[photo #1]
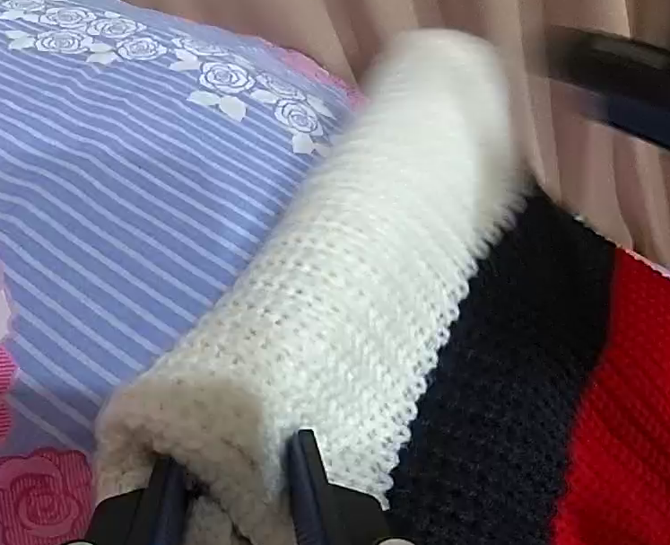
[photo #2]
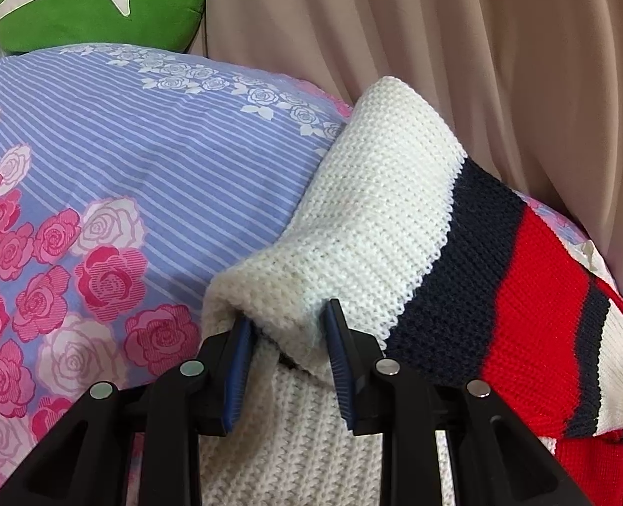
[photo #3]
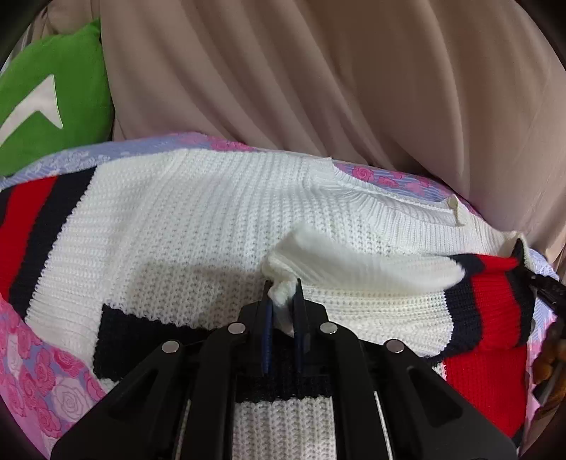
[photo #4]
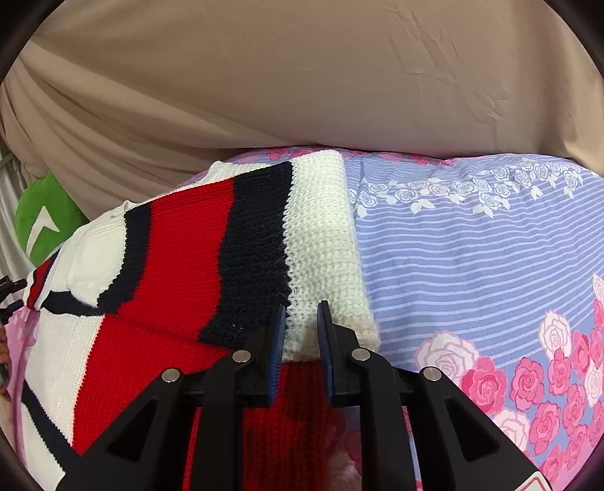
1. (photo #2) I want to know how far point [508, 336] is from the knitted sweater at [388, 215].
Close to 8.9 centimeters.
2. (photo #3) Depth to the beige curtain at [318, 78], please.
That's 20.3 centimeters.
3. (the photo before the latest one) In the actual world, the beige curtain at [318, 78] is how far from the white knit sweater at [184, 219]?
About 21.0 centimeters.
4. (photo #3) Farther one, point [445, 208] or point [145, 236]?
Looks like point [445, 208].
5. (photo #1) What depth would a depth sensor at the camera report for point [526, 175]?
About 18.9 centimeters.
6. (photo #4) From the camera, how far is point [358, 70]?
The depth is 17.6 centimeters.
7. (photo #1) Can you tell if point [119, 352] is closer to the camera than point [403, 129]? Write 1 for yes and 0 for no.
1
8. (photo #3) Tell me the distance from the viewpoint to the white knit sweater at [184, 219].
Around 12.7 centimeters.
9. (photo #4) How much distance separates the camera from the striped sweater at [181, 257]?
Approximately 17.3 centimeters.
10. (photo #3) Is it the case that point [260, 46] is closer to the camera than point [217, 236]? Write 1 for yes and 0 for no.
0
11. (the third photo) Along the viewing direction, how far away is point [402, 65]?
Close to 14.9 centimeters.
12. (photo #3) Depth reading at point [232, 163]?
Point [232, 163] sits about 16.7 centimeters away.
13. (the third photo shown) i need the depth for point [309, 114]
About 24.9 centimeters.
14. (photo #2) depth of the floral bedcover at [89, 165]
Close to 13.2 centimeters.
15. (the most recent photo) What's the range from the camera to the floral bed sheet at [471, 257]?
13.5 centimeters or so.
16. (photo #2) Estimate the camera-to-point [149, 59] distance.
About 20.3 centimeters from the camera.
